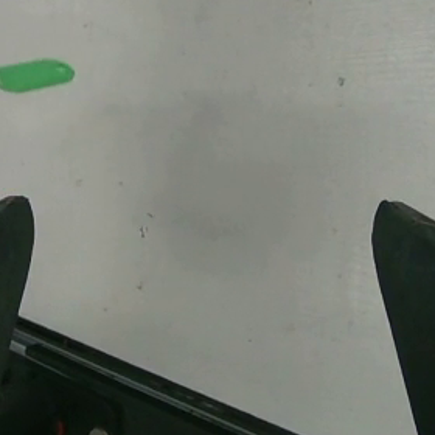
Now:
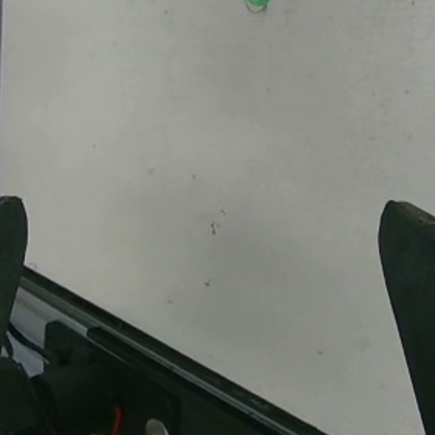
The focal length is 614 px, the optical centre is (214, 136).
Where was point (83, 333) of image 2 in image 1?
[21, 352]
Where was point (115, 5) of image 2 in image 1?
[35, 22]
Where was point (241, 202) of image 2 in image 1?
[167, 204]
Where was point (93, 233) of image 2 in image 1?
hidden
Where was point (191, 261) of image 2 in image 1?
[124, 267]
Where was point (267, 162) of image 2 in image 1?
[189, 162]
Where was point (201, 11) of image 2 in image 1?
[118, 23]
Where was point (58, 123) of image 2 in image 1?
out of view
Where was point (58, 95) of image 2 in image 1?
out of view
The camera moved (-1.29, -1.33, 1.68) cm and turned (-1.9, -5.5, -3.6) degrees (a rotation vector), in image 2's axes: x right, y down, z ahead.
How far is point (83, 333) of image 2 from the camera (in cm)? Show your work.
In image 1: (21, 352)
Lens distortion: small
Without the rotation = (21, 352) rotated by (1.9, 5.5, 3.6) degrees = (74, 314)
Parallax in y = 314 - 333 = -19 px
Pixels from centre = 314 - 136 = 178 px
Depth = (focal length · move down - pixels from centre · move ahead) / parallax = (614 · (-1.33) - 178 · 1.68) / (-19) = (-816.62 - 299.04) / (-19) = -1115.66 / (-19) = 58.7 cm
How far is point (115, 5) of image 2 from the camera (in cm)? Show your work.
In image 1: (35, 22)
Lens distortion: small
Without the rotation = (35, 22) rotated by (1.9, 5.5, 3.6) degrees = (104, -5)
Parallax in x = 104 - 115 = -11 px
Pixels from centre = 104 - 214 = -110 px
Depth = (focal length · move right - pixels from centre · move ahead) / parallax = (614 · (-1.29) - (-110) · 1.68) / (-11) = (-792.06 - (-184.8)) / (-11) = -607.26 / (-11) = 55.2 cm
